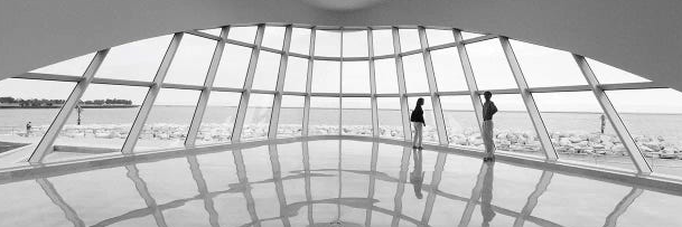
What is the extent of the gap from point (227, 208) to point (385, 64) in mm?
11532

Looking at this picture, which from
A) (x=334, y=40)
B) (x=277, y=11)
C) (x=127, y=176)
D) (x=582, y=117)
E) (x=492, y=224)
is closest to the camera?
(x=492, y=224)

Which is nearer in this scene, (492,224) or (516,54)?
(492,224)

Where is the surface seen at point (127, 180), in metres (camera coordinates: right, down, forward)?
(-3.35, 1.05, 6.24)

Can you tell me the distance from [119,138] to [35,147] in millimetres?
2906

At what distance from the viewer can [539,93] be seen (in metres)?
10.2

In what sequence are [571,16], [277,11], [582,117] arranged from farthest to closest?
[277,11]
[582,117]
[571,16]

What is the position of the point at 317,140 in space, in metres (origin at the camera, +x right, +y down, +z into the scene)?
(-0.88, 0.99, 14.93)

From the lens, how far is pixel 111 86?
9.36 m

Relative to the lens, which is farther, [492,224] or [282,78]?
[282,78]

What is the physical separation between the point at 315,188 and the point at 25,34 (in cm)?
540

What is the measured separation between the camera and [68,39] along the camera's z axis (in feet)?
23.4

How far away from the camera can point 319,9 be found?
13544mm

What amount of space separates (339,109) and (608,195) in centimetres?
1068

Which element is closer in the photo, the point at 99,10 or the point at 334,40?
the point at 99,10

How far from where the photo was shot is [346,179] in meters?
6.57

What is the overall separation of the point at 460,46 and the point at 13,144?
11.4 meters

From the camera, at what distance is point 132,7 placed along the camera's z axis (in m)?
8.23

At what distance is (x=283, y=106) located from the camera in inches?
588

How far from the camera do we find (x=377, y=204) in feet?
15.7

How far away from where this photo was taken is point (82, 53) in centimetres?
747

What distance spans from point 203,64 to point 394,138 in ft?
24.6

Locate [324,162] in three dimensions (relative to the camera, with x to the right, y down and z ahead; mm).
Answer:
(-368, 1053, 8680)
